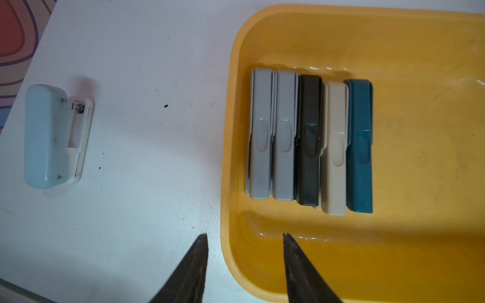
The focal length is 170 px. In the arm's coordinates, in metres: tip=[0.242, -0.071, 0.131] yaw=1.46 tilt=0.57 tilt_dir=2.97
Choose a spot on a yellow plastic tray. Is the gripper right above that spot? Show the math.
Yellow plastic tray: at (406, 253)
Spot straight below the gripper: (238, 202)
Gap right in the picture ≈ 0.198 m
Gap up in the picture ≈ -0.055 m
Picture right, in the arm's axes = (cos(yaw), sin(yaw)) = (cos(1.46), sin(1.46)) = (0.111, 0.994)
Picture up, in the arm's axes = (-sin(yaw), cos(yaw)) = (-0.994, 0.111)
Move = gap right * picture right + gap up * picture up = 0.198 * (0.111, 0.994) + (-0.055) * (-0.994, 0.111) = (0.077, 0.191) m
New position = tip + move = (0.242, -0.071) + (0.077, 0.191) = (0.319, 0.120) m
Distance to move = sqrt(0.077^2 + 0.191^2) = 0.206 m
Lined up (within 0.02 m)? 0.206 >= 0.02, so no
